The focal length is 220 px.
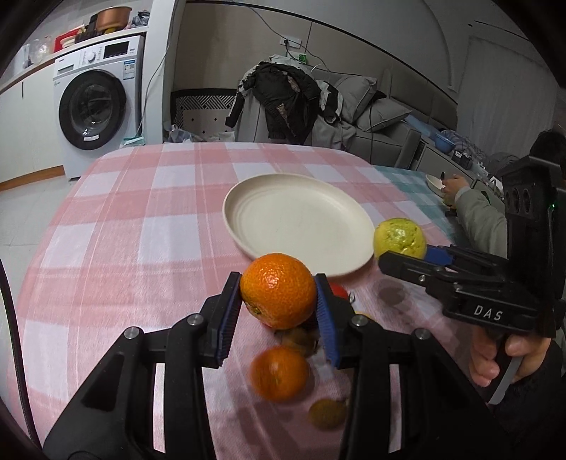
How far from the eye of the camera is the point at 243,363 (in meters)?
0.14

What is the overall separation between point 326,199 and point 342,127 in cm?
108.6

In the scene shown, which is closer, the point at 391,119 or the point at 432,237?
the point at 432,237

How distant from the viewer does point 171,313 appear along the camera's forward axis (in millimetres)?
165

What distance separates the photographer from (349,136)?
122.6cm

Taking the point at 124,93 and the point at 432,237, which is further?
the point at 124,93

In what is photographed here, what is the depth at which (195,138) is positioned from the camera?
49.32 inches

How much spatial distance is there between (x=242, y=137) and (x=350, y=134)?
2.238 feet

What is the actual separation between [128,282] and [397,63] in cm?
270.4

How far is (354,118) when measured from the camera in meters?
1.40

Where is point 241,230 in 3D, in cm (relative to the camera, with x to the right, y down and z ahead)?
(-4.3, 0.9, 25.7)

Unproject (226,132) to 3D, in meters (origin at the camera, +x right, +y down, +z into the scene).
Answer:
(-0.429, -0.749, 1.678)

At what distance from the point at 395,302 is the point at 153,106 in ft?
4.34

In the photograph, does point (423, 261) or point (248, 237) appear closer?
point (423, 261)

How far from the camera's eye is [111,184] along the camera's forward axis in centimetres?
28.7

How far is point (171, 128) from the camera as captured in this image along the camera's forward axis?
3.771 feet

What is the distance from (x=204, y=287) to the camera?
0.19m
